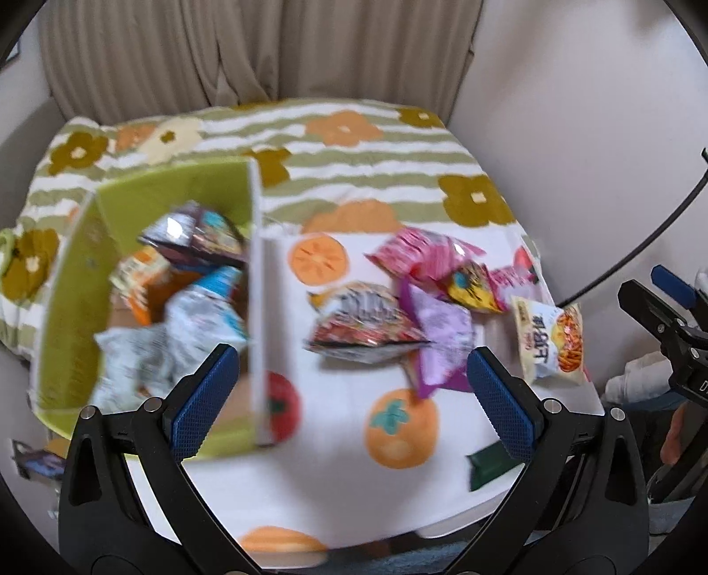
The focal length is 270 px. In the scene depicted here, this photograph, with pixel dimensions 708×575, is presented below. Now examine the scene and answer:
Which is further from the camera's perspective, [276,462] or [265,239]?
[265,239]

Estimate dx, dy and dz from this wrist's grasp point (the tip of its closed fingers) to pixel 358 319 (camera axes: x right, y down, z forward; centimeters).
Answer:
(0.4, 0.9, 12.1)

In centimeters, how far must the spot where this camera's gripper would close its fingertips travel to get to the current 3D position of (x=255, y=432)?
9.7

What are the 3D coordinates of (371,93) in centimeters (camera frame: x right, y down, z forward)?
(9.0, -92.3, 119.9)

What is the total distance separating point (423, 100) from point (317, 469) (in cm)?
154.4

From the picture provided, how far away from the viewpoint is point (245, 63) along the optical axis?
84.0 centimetres

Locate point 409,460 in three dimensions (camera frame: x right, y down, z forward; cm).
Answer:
(6.0, 20.6, 24.3)

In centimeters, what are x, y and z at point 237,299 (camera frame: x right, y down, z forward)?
(-11.9, 2.8, 26.2)

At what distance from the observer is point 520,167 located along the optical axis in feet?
2.862

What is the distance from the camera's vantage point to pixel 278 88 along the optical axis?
1.069 meters

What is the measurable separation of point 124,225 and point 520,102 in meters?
1.256

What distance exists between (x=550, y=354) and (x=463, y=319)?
122 millimetres

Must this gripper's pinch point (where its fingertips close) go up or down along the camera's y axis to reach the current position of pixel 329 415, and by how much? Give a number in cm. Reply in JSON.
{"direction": "down", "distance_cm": 12.0}

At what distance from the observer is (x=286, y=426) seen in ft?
0.823

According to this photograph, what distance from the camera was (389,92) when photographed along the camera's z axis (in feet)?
3.969

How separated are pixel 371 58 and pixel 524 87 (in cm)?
72.6

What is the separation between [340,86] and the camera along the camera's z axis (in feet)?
3.635

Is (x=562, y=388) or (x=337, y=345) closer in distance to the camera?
(x=337, y=345)

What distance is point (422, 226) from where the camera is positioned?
697 mm

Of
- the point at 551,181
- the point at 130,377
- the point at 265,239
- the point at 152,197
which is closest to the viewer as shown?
the point at 130,377

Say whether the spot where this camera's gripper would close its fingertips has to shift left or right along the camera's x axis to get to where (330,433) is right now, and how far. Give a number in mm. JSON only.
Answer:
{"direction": "left", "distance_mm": 24}

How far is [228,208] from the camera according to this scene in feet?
1.111

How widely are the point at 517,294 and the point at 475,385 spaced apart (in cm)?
29.4

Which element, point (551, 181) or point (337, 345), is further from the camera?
point (551, 181)

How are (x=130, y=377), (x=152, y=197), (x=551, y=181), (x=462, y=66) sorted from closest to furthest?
(x=130, y=377)
(x=152, y=197)
(x=551, y=181)
(x=462, y=66)

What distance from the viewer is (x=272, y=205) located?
0.658 m

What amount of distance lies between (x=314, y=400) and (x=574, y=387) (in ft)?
1.244
